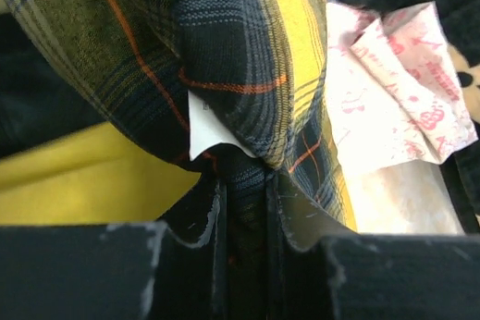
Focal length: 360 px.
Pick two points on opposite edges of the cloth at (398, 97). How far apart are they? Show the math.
Real size ~ 22.6 cm
Endpoints: (387, 14), (407, 161)
Size in the image = sqrt((407 - 387)**2 + (161 - 14)**2) = 148 px
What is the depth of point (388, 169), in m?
0.536
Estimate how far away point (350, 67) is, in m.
0.474
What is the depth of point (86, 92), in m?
0.122
